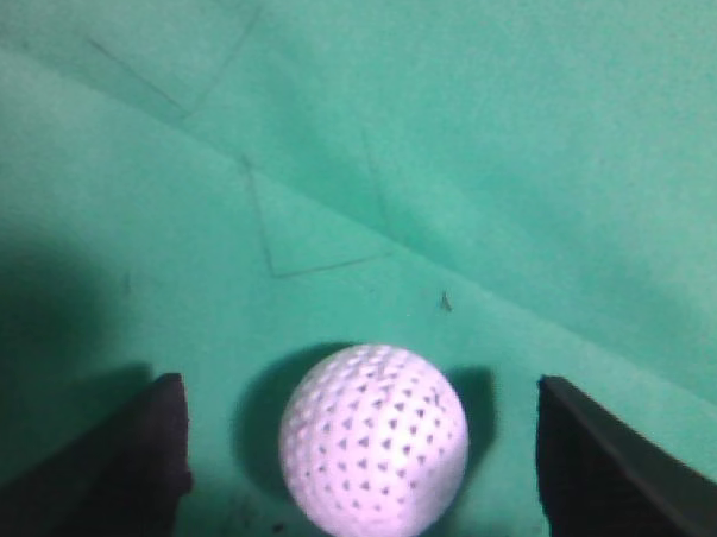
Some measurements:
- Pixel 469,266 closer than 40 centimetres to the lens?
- Yes.
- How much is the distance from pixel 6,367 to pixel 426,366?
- 11.9 centimetres.
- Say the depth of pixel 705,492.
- 7.0 centimetres.
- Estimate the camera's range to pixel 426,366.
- 13.2 centimetres.
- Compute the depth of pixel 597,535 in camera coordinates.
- 7.0 centimetres.
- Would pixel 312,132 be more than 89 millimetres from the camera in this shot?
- Yes.
